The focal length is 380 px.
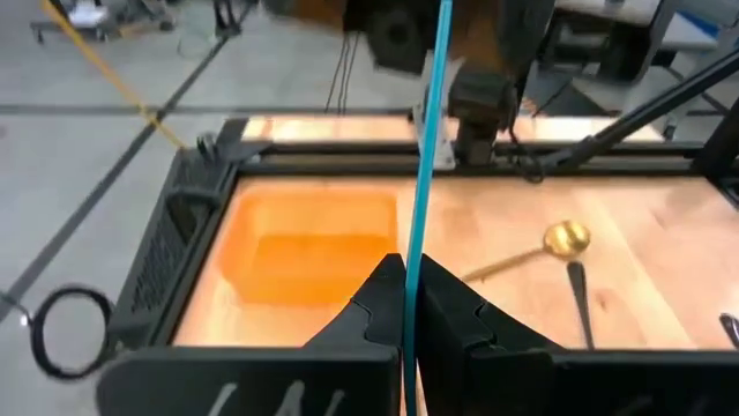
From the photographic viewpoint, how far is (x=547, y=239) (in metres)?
0.469

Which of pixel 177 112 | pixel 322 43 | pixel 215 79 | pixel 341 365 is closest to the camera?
pixel 341 365

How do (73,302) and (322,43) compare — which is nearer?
(73,302)

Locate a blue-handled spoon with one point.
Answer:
(426, 138)

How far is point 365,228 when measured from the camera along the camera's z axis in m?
0.477

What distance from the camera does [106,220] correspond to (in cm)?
166.3

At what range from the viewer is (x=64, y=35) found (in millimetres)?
3308

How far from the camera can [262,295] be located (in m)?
0.414

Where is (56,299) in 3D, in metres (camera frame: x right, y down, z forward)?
(-0.890, 0.248, 1.040)

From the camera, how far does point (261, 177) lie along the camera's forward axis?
55.3cm

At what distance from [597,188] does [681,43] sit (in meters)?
0.511

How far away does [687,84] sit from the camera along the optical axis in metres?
0.476

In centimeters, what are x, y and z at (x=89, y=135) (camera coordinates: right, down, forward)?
(-165.8, -44.4, 216.8)

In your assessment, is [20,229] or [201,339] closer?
[201,339]

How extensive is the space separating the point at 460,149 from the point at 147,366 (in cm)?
56.0

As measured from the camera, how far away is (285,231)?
488 mm

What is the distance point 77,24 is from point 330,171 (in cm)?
395.6

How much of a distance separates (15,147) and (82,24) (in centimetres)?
177.8
